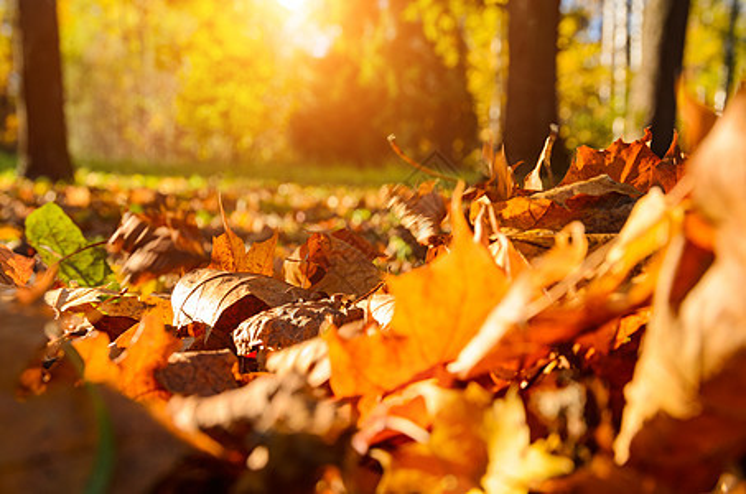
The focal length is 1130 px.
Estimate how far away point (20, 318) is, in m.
0.527
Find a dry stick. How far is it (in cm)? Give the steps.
Position in the image: (415, 163)
Endpoints: (389, 144), (456, 181)
Size in the image = sqrt((456 - 389)^2 + (181 - 144)^2) = 77 px
Real size ≈ 5.1 cm
Distance from the camera = focal length * real size / size in the image = 1130 * 5.1 / 77 = 74.8 cm
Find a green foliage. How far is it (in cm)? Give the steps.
Position in the image: (66, 247)
Endpoints: (32, 213), (107, 284)
Size in the image = sqrt((107 - 32)^2 + (284 - 213)^2) = 103 px
Real size ≈ 8.9 cm
Distance from the camera = focal length * real size / size in the image = 1130 * 8.9 / 103 = 97.6 cm
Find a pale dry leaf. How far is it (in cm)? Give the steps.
Position in the image: (419, 209)
Endpoints: (397, 186), (438, 233)
Size in the image = sqrt((438 - 397)^2 + (233 - 186)^2) = 62 px
Real size ≈ 4.4 cm
Distance from the camera = focal length * real size / size in the image = 1130 * 4.4 / 62 = 80.2 cm
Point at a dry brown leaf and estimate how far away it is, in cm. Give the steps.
Position in the image: (422, 318)
Endpoints: (336, 394), (489, 256)
Size in the image = sqrt((489 - 336)^2 + (394 - 256)^2) = 206 px
Real size ≈ 10.4 cm
Distance from the camera = focal length * real size / size in the image = 1130 * 10.4 / 206 = 57.0 cm
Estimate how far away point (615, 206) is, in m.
0.721
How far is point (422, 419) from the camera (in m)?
0.567
